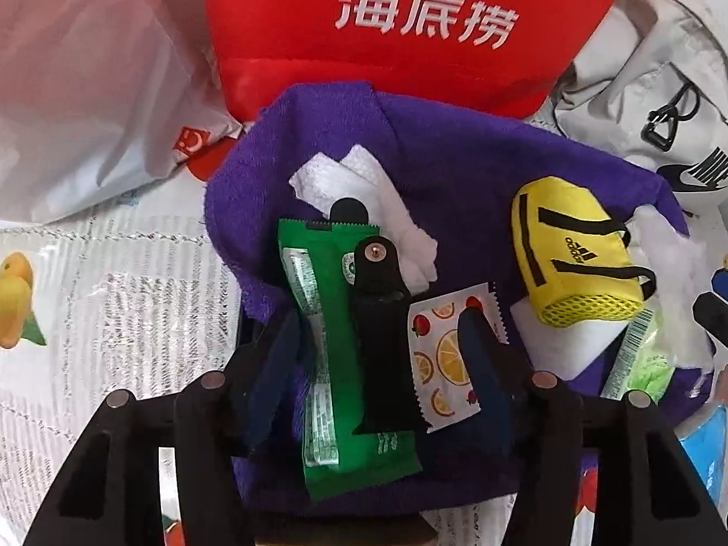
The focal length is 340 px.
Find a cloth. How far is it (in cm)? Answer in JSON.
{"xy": [320, 182], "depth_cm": 17.7}
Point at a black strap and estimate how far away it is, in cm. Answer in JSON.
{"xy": [549, 217], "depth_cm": 18.5}
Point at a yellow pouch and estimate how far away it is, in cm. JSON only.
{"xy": [577, 267], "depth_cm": 14.7}
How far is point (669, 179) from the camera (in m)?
0.228
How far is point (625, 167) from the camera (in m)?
0.224
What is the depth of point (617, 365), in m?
0.162
